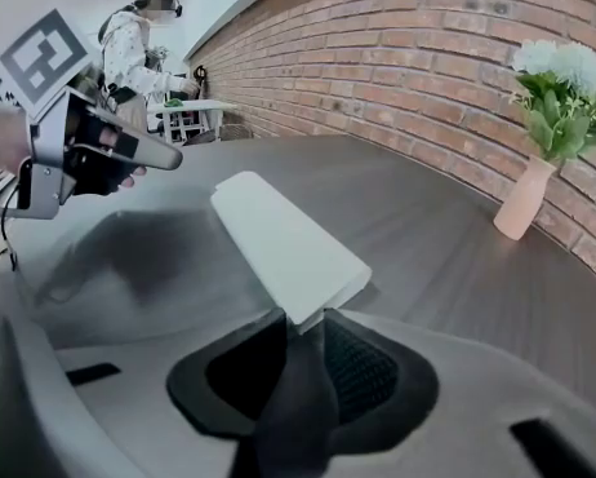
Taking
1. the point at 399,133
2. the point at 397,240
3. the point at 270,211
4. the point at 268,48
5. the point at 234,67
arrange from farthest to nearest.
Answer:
the point at 234,67
the point at 268,48
the point at 399,133
the point at 397,240
the point at 270,211

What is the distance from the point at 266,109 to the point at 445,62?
937 millimetres

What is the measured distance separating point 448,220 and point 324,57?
734mm

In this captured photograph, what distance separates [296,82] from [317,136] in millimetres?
441

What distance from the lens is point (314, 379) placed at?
11.1 cm

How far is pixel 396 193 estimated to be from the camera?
0.922ft

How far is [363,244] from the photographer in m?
0.18

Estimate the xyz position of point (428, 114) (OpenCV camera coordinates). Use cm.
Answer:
(33.8, -31.2, 37.9)

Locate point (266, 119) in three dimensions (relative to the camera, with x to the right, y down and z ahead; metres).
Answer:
(-0.191, -0.693, 1.005)

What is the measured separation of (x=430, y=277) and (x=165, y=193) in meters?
0.31

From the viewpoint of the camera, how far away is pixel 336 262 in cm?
12.6

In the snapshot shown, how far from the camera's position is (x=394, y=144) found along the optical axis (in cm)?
49.3

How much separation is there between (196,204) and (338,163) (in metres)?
0.27

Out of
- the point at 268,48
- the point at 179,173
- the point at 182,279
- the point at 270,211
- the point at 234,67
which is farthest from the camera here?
the point at 234,67

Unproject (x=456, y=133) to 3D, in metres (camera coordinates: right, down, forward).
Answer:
(0.384, -0.244, 0.348)

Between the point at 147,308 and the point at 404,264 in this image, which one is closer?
the point at 147,308

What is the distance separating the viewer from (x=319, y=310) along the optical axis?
11.8cm

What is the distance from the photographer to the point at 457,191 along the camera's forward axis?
0.33 m

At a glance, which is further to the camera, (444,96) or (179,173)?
(444,96)

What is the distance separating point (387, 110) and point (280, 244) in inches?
22.38

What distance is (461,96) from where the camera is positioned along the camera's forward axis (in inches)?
11.72

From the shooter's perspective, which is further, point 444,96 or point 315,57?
point 315,57

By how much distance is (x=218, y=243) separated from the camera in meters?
0.16
